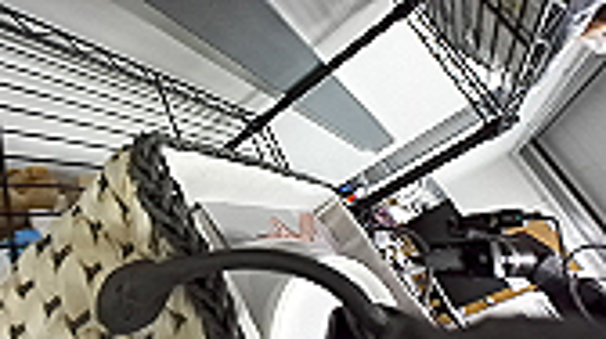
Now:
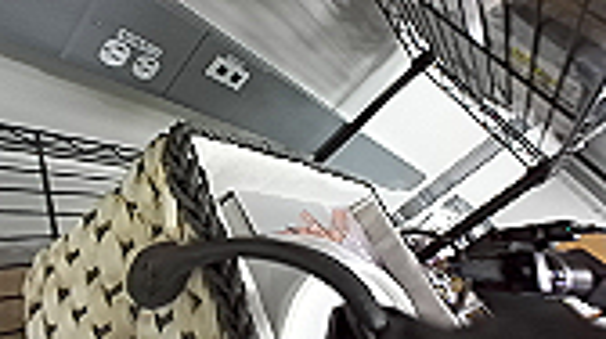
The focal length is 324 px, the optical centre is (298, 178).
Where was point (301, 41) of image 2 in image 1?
out of view
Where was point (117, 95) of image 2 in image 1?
out of view
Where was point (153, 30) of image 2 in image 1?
out of view
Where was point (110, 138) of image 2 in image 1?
[63, 29]
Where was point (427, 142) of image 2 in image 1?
[399, 102]
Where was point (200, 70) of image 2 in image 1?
out of view
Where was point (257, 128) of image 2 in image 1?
[228, 47]
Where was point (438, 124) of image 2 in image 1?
[412, 85]
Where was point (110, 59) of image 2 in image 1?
out of view
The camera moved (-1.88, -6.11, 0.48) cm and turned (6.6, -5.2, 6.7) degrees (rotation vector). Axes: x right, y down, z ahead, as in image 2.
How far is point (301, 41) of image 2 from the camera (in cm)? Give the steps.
In image 1: out of view, so can't triangulate
Depth by eye ≈ 57.8 cm
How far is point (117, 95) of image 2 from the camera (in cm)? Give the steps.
In image 1: out of view, so can't triangulate
Depth by eye ≈ 47.7 cm
